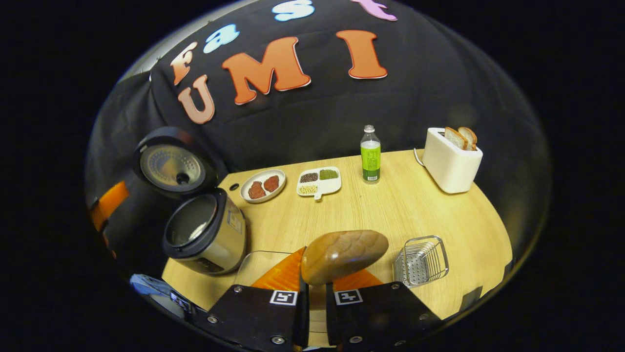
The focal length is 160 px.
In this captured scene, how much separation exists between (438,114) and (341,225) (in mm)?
722

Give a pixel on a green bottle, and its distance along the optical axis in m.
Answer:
(370, 156), 0.443 m

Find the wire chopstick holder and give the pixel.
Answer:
[423,261]

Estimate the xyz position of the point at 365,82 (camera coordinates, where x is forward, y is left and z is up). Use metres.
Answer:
(0.493, -0.208, 0.442)

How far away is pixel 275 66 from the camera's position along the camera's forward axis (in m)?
0.465

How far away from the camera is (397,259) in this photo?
23.7 centimetres

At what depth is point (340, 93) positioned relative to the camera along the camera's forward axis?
54.2 cm

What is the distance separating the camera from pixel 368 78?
1.570 ft

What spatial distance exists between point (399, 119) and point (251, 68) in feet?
2.275

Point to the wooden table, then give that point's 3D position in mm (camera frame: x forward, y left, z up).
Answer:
(390, 205), at (407, -220, -86)

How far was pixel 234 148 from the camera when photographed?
2.463ft

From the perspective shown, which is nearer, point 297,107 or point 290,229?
point 290,229

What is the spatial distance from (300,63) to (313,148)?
0.452 meters

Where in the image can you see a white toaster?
[452,159]

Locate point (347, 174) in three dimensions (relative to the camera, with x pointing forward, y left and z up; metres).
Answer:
(0.587, -0.127, 0.020)

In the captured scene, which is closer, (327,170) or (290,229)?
(290,229)

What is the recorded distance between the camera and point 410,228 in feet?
1.051

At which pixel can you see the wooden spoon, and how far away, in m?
(344,254), 0.073 m

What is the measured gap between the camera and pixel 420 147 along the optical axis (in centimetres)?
64.4

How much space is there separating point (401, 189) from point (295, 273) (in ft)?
1.506

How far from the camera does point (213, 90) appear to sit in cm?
51.9

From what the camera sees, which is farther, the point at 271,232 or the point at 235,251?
the point at 271,232

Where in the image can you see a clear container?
(261, 267)
